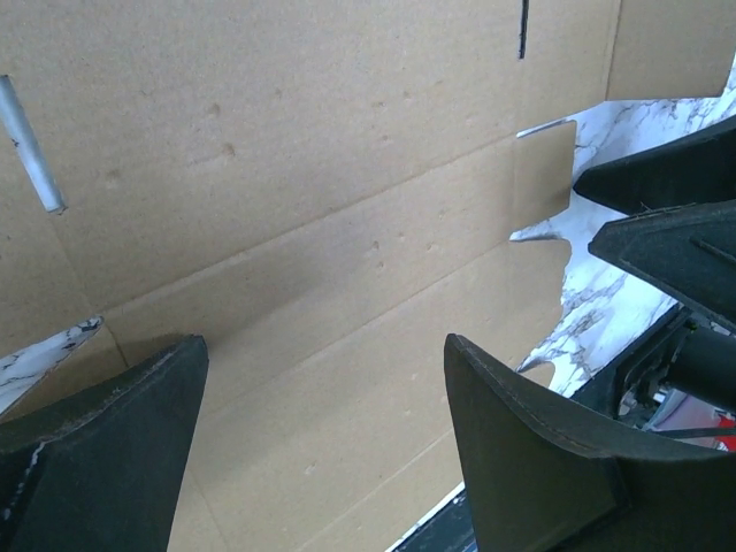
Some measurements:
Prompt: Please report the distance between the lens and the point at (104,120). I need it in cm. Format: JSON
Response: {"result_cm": 11.8}

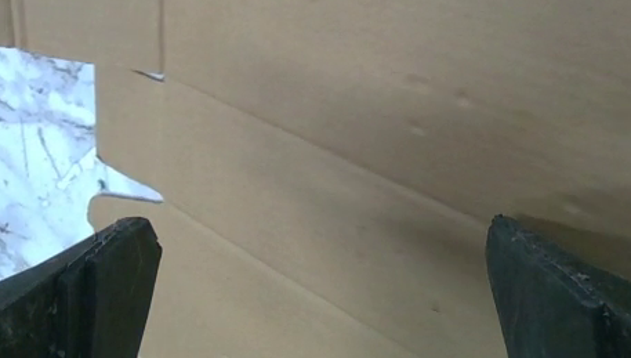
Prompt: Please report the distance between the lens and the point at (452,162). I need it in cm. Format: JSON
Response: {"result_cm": 15.4}

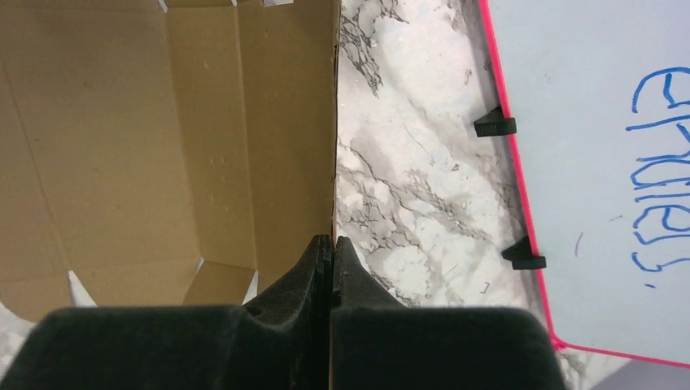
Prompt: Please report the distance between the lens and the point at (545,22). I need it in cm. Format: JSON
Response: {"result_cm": 24.1}

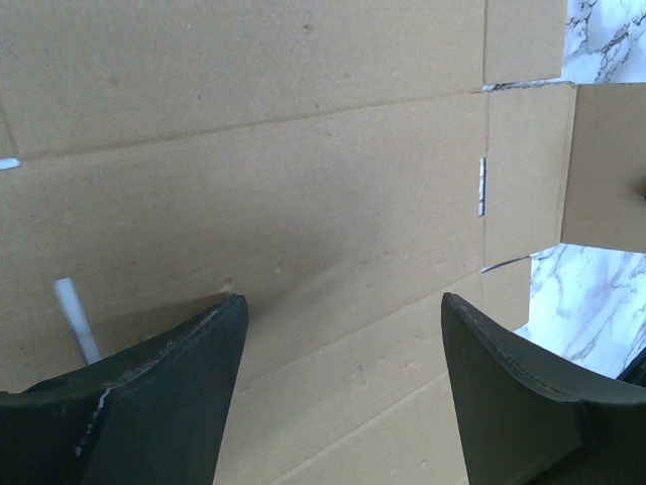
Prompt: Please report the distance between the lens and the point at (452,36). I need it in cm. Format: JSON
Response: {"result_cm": 17.6}

